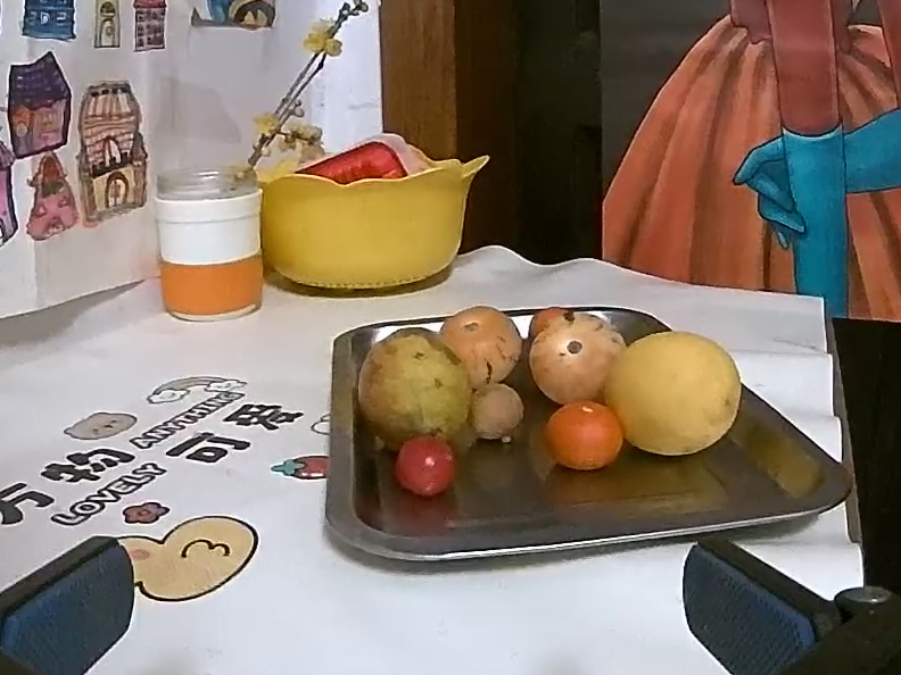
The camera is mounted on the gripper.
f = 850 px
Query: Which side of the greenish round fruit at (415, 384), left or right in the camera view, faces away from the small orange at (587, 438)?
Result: left
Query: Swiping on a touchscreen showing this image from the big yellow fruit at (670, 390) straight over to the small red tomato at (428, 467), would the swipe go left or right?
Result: left
